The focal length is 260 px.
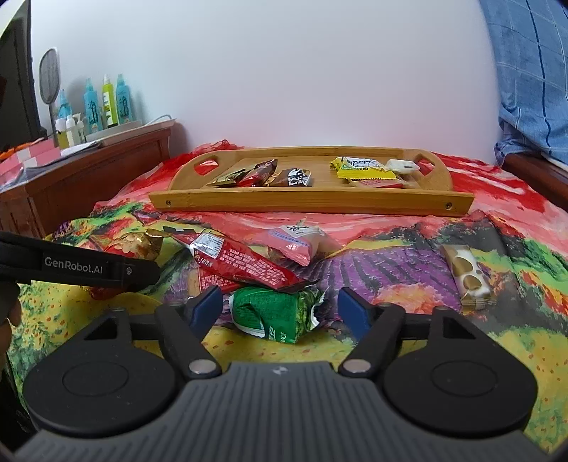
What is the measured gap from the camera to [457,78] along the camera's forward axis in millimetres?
493

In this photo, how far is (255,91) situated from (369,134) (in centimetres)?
32.8

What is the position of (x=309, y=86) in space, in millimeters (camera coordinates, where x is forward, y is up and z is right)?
(622, 365, 75)

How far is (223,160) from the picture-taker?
0.46 metres

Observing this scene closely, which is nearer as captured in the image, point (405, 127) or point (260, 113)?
point (405, 127)

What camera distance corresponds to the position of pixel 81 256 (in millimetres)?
105

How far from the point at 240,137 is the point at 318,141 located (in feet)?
0.75

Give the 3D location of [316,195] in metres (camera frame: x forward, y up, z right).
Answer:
(0.264, 0.031, 0.036)

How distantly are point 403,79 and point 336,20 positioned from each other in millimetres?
230

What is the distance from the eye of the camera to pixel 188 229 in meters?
0.25

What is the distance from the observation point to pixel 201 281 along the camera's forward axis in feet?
0.63

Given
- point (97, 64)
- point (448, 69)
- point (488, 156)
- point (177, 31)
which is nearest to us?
point (448, 69)

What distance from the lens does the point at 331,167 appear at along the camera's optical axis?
390 millimetres

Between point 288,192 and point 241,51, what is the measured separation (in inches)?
22.78

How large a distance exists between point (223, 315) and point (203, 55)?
75.9 cm

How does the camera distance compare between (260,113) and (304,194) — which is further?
(260,113)

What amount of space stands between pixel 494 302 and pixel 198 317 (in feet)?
0.61

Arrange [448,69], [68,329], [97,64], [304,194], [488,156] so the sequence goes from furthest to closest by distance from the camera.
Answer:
[97,64], [488,156], [448,69], [304,194], [68,329]

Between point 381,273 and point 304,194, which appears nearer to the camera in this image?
point 381,273

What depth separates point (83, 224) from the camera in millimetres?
346

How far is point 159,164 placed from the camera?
2.131 feet

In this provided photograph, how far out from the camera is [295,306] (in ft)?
0.46

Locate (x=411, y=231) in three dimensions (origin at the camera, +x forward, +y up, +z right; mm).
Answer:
(224, -5, 121)
